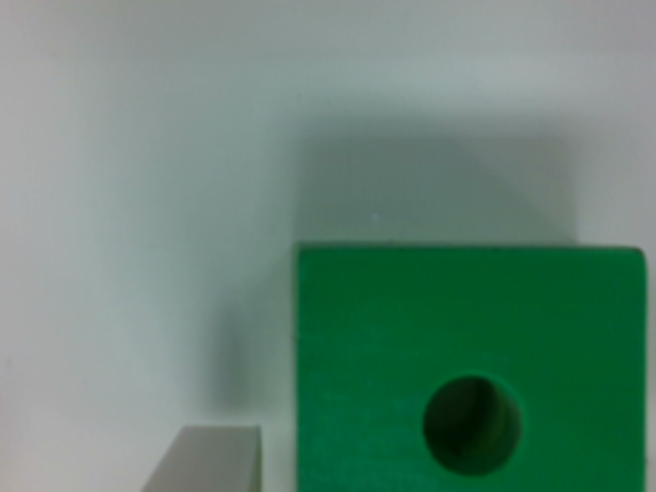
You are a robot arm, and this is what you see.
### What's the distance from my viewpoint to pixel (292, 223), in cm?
16.3

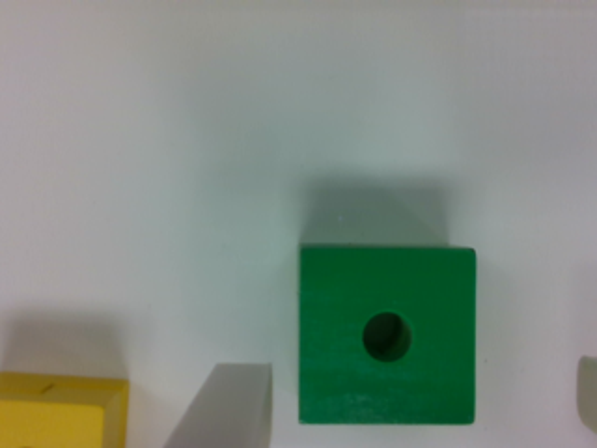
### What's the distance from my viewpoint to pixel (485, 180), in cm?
22.0

